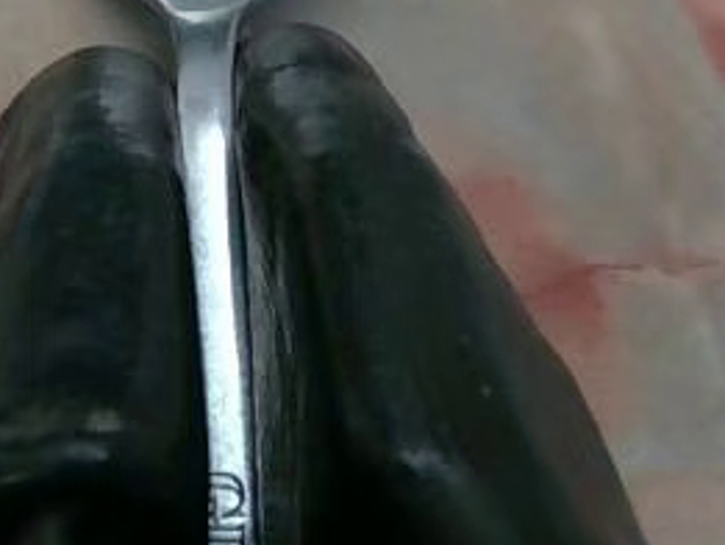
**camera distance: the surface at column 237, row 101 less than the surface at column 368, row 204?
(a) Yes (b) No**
(b)

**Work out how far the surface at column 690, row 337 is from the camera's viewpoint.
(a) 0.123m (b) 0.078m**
(a)

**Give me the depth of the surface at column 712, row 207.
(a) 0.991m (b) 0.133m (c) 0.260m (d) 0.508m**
(b)

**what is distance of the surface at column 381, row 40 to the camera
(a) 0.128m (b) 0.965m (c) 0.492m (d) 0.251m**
(a)

